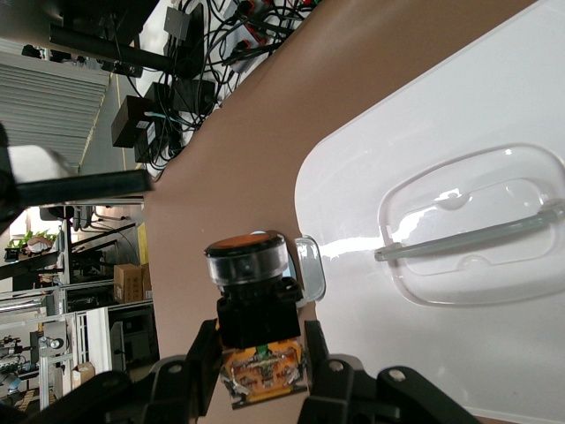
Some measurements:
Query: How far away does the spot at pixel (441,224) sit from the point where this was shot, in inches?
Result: 9.5 in.
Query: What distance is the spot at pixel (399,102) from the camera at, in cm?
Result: Somewhere near 26.3 cm.
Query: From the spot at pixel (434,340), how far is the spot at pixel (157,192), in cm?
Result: I get 107.0 cm.
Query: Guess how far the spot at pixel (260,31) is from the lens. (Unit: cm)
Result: It's 63.9 cm away.
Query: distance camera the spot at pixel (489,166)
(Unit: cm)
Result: 21.5 cm.
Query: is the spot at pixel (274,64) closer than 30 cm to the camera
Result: no
